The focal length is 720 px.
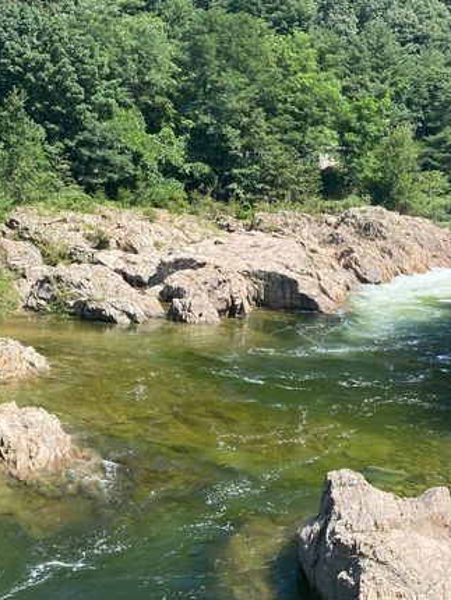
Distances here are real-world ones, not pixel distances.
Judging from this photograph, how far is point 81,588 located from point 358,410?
29.3 ft

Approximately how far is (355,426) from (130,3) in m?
64.5

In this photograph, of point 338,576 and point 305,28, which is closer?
point 338,576

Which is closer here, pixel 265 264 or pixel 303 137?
pixel 265 264

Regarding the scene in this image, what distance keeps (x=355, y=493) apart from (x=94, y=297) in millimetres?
18628

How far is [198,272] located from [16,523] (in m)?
19.5

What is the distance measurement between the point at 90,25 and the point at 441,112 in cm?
3423

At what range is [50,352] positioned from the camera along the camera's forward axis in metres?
21.8

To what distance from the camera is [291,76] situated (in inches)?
2407

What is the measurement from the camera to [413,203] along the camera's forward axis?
5565 cm

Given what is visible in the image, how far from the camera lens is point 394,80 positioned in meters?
71.6

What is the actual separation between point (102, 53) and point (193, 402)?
128 ft

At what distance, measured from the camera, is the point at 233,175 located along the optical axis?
51.0 metres

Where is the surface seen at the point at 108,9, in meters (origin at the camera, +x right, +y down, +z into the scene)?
(-9.85, -24.38, 60.91)

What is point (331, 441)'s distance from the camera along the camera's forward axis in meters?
14.9

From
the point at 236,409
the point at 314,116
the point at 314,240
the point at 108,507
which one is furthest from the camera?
the point at 314,116

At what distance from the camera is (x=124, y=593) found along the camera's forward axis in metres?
9.52

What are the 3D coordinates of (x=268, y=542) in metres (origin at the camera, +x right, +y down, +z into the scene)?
(0.65, 3.67, 10.86)

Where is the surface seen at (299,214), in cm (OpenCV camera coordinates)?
(478, -554, 4686)

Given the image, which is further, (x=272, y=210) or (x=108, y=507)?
(x=272, y=210)

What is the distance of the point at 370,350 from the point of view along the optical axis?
74.8ft

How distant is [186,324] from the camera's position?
1050 inches

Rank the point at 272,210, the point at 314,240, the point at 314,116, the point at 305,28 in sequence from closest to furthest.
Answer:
the point at 314,240 < the point at 272,210 < the point at 314,116 < the point at 305,28
